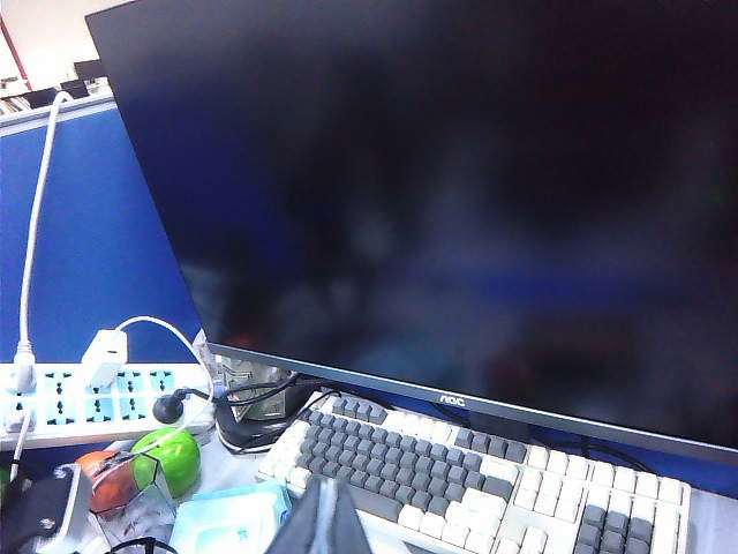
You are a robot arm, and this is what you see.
Q: Figure out whether point (114, 66) or point (414, 199) is nearer the camera.
A. point (114, 66)
B. point (414, 199)
A: B. point (414, 199)
Q: Along the viewing direction, how far away is point (299, 248)?
A. 21.6cm
B. 45.8cm
C. 10.2cm
D. 4.8cm
A: B. 45.8cm
Q: Checking: how far is point (23, 413) from my camera right now?
A. 59.4cm
B. 36.0cm
A: A. 59.4cm
Q: Does point (589, 484) or point (140, 277) sit farther from the camera?
A. point (140, 277)
B. point (589, 484)
A: A. point (140, 277)
Q: Distance of point (24, 73) from camera < 800cm?
A. No
B. Yes
A: B. Yes
Q: Could you tell me how far apart point (589, 484) and point (140, 277) really are?
A. 191.8cm
B. 37.4cm
C. 64.5cm
D. 111.3cm
A: C. 64.5cm
